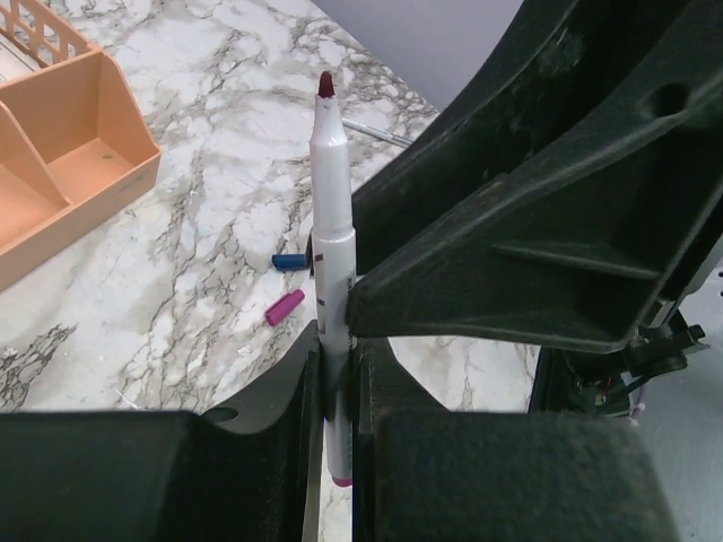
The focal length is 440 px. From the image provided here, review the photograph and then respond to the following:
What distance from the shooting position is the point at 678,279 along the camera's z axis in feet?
0.396

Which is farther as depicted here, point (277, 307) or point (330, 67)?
point (330, 67)

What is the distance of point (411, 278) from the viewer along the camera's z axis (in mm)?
93

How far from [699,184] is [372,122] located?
513 millimetres

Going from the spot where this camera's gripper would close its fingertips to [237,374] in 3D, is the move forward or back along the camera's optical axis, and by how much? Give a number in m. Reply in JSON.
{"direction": "forward", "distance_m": 0.188}

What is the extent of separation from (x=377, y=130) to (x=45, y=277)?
0.406 metres

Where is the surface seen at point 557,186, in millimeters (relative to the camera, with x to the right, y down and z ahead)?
(40, -19, 93)

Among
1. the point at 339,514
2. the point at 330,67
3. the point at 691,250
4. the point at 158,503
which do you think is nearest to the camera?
the point at 158,503

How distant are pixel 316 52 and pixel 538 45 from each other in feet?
1.773

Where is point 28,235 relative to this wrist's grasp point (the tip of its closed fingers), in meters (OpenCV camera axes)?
(-0.202, -0.044, 0.122)

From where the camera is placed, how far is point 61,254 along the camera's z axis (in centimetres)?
31.5

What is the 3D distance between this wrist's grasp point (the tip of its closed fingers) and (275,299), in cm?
24.4

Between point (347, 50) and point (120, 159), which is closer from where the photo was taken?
point (120, 159)

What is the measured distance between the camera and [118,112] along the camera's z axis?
13.32 inches

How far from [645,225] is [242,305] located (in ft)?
1.022

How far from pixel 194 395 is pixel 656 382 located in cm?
60.5

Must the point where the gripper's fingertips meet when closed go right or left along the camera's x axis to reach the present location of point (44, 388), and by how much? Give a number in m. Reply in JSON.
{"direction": "left", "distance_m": 0.193}

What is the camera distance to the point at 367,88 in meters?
0.606

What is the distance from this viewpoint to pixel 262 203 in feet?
1.394

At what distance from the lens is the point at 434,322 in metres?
0.103

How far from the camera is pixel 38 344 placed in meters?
0.283

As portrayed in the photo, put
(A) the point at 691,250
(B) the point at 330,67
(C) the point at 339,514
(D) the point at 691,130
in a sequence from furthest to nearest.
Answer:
(B) the point at 330,67, (A) the point at 691,250, (D) the point at 691,130, (C) the point at 339,514

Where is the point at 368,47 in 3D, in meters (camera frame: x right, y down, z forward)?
(0.005, -0.353, 0.679)

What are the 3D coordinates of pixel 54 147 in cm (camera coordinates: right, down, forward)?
(-23.5, -9.8, 33.2)

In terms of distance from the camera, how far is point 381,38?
0.666m

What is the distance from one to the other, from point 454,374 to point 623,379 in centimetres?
25.1

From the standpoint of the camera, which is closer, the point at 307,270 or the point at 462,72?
the point at 307,270
